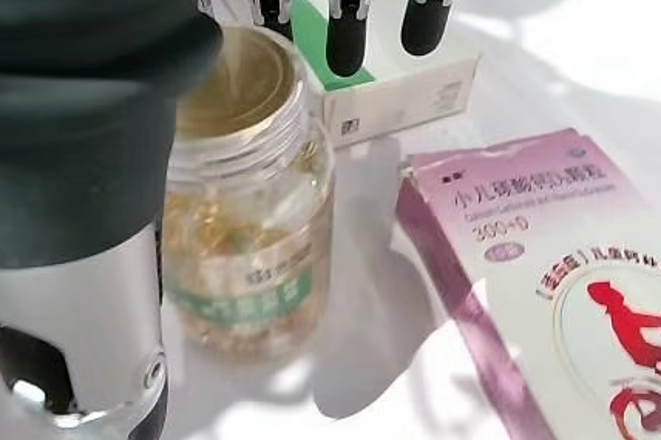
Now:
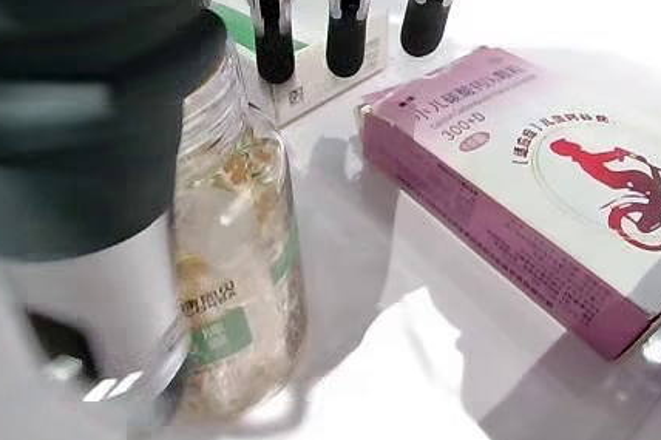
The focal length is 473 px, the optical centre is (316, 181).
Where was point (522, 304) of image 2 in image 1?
[494, 439]
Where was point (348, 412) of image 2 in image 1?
out of view
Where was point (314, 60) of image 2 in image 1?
[377, 97]
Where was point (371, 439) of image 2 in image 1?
out of view
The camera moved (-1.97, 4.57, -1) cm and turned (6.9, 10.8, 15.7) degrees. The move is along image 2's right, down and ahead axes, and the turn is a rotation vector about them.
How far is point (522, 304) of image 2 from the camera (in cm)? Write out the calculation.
Match in image 1: (494, 439)
Lens distortion: small
Without the rotation = (494, 439) rotated by (-6.9, -10.8, -15.7) degrees = (477, 450)
Shift in y = 450 - 304 = 146 px
Pixels from centre = 450 - 181 = 269 px
Depth = (focal length * move down - pixels from centre * move ahead) / shift = (473 * 4.57 - 269 * (-1)) / 146 = (2161.61 - (-269)) / 146 = 2430.61 / 146 = 16.6 cm
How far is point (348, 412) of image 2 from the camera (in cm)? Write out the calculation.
Match in image 1: out of view, so can't triangulate
Depth by eye: about 14.9 cm
